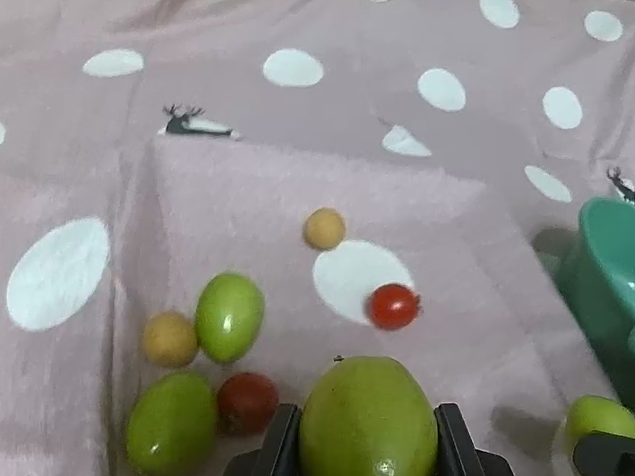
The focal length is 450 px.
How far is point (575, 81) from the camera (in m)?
0.59
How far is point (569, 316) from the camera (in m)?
0.28
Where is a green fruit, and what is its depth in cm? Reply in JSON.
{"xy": [366, 451], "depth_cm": 9.3}
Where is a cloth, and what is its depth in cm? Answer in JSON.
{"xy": [6, 399], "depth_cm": 14.8}
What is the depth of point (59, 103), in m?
0.30
